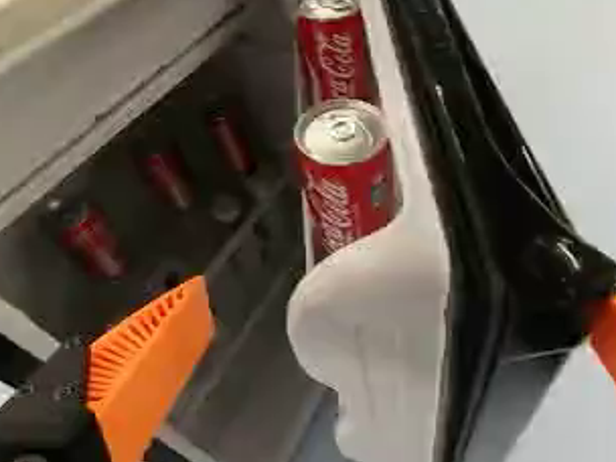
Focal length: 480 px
**Question:** Quick check: how far is point (566, 159) from point (128, 201) in cm? Tell me briefly.
**Answer:** Somewhere around 102.7 cm.

**Question:** Quick check: how far is point (142, 106) from point (582, 195) in cm? Tell me briefly.
**Answer:** Somewhere around 101.7 cm.

**Question:** Quick check: how far is point (564, 114) from point (128, 71) in cm? Tell me briefly.
**Answer:** Somewhere around 121.7 cm.

**Question:** Where along the depth axis is point (128, 201), counting from the camera in cm? Answer in a sentence.
**Answer:** That's 66.2 cm.

**Question:** Work out how far point (566, 159) is from the camera's viewpoint. Measure in cm. Tell me briefly.
**Answer:** Estimated at 115.5 cm.

